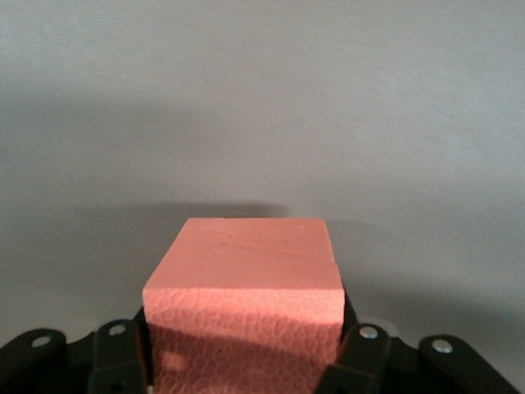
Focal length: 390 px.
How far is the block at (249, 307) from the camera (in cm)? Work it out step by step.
Real size ~ 6.1 cm
Opposite edges: (144, 307), (343, 307)
Apparent size = 343 - 144 = 199 px
Distance from the camera = focal length * real size / apparent size = 390 * 6.1 / 199 = 12.0 cm
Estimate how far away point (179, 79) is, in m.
0.193
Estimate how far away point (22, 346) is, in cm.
10.3
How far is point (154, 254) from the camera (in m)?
0.204
